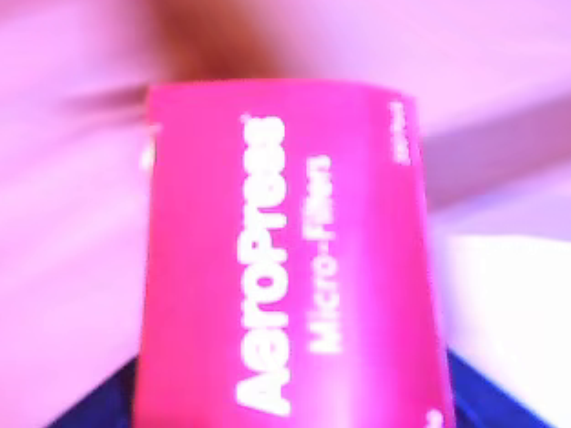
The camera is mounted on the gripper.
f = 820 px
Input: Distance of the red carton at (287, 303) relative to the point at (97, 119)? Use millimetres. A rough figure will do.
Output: 311 mm
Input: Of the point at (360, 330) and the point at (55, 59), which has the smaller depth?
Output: The point at (360, 330)
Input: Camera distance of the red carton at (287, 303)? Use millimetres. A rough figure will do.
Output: 95 mm
